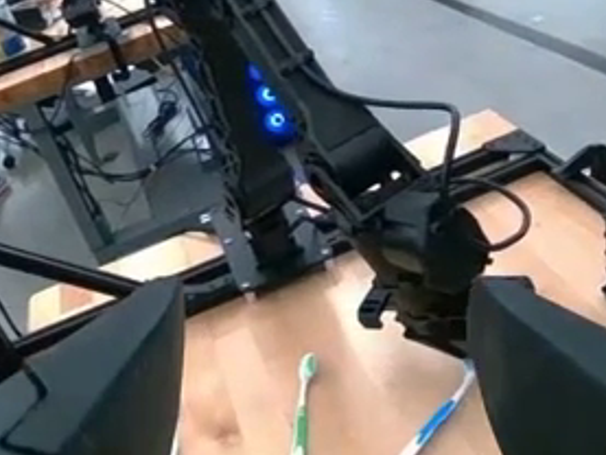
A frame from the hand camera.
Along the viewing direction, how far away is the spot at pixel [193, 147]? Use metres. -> 2.684 metres
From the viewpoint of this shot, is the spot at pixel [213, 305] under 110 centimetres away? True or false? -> True
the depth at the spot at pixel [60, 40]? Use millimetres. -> 1994 millimetres
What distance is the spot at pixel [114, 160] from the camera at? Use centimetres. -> 288.8 centimetres
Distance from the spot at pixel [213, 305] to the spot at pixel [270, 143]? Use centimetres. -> 23.0 centimetres
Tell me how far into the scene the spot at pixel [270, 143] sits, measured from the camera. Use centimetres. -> 79.4 centimetres
